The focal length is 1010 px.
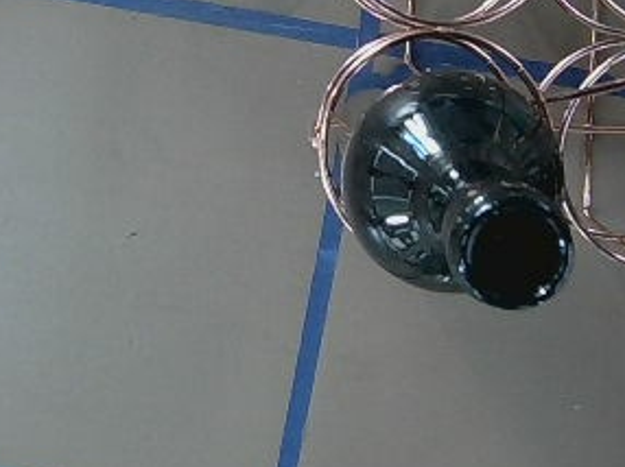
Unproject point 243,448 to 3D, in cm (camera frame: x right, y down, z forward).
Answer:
(-3.3, 10.3, 50.3)

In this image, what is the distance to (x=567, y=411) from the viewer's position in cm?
49.8

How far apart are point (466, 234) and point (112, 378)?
0.308 metres

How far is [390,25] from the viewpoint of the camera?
0.460 m

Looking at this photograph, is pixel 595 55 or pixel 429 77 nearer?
pixel 429 77

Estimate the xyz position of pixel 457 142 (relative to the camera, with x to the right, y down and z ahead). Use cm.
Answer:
(4.4, -2.7, 30.1)

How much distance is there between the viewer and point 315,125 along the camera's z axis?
466 mm

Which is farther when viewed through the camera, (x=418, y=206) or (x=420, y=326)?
(x=420, y=326)

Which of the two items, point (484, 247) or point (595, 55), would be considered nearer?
point (484, 247)

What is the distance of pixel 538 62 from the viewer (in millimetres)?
463

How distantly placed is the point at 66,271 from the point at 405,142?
232mm

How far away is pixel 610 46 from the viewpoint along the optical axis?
0.462 metres

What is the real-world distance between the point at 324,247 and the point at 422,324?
0.060 metres

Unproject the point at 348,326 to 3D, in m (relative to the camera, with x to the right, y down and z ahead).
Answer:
(0.017, 0.044, 0.491)

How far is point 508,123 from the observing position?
31.0 centimetres

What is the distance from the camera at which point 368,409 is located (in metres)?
0.499

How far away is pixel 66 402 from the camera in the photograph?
500 millimetres

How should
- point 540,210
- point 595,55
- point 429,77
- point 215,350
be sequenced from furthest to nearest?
point 215,350
point 595,55
point 429,77
point 540,210

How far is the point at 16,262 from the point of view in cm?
48.6

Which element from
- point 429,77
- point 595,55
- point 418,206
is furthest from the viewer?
point 595,55

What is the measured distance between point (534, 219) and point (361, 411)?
0.291 metres

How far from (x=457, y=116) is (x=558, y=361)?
21.9cm

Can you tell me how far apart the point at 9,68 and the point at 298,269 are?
163 millimetres
